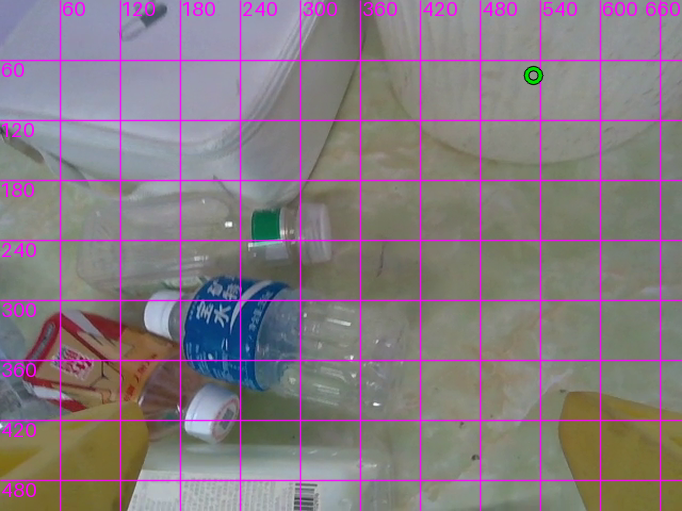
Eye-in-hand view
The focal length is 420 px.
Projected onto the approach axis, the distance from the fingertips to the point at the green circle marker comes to 0.157 metres.
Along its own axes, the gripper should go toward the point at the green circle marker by 0.093 metres to the right and 0.068 metres up.
